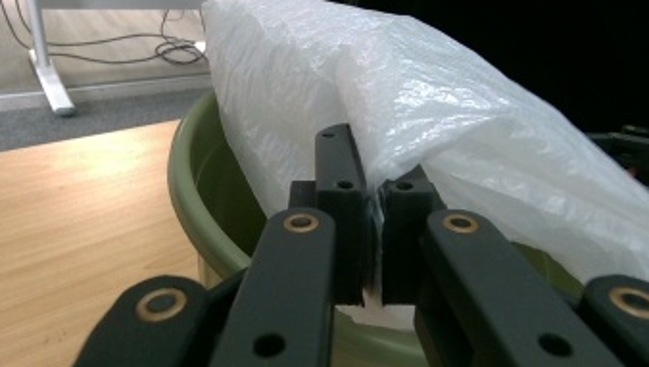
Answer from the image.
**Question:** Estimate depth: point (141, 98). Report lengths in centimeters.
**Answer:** 171.3 centimeters.

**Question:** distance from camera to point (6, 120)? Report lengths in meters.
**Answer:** 1.424 meters.

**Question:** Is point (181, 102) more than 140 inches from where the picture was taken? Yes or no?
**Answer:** No.

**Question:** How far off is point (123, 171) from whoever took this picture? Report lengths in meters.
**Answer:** 0.453 meters.

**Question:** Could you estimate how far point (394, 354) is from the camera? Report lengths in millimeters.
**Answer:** 129 millimeters.

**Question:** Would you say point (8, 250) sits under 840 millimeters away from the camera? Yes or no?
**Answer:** Yes.

